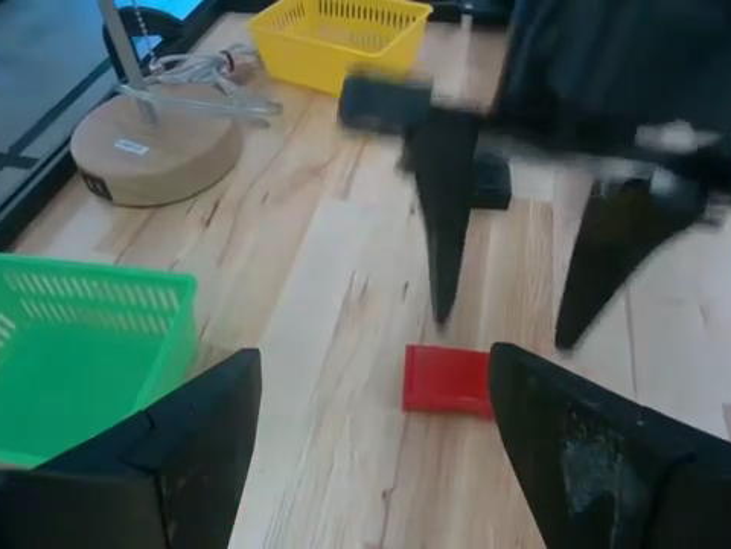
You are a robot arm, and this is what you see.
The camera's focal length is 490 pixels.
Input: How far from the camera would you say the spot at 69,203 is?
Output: around 0.398 metres
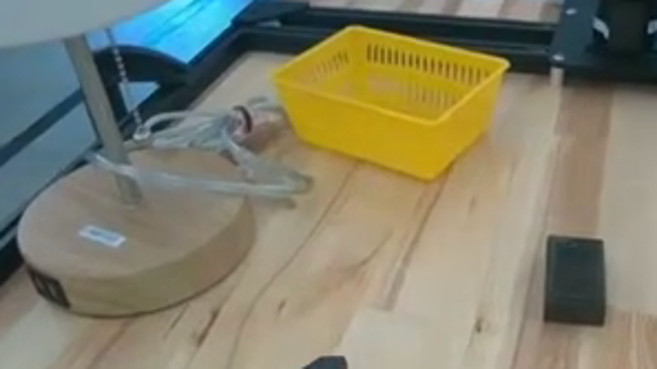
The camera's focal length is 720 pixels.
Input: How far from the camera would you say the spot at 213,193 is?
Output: around 0.485 metres
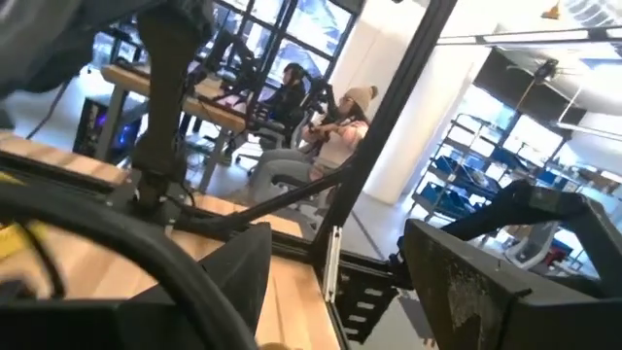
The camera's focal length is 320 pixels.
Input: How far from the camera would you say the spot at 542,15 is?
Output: around 3.153 metres
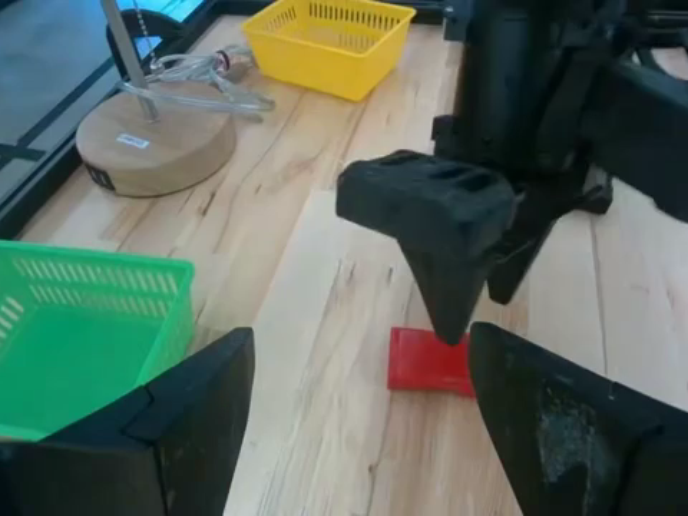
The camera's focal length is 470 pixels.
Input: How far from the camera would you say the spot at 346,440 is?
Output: around 0.259 metres
